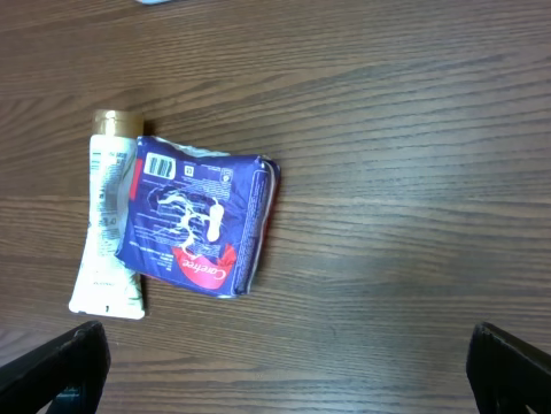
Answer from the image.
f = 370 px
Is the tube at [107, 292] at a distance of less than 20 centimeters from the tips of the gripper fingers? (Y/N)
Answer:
N
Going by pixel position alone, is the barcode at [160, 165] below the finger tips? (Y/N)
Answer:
N
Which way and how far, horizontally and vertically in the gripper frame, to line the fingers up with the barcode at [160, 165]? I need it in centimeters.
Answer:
left by 11.5 centimeters; down by 3.5 centimeters
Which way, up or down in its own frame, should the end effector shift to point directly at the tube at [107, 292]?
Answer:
down
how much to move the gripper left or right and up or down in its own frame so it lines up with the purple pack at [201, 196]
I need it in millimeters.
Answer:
left by 74 millimeters; down by 54 millimeters
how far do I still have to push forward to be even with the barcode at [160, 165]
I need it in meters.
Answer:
0.247 meters
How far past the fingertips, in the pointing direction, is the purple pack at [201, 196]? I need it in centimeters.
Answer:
22.1 centimeters
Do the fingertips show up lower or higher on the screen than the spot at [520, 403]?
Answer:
higher
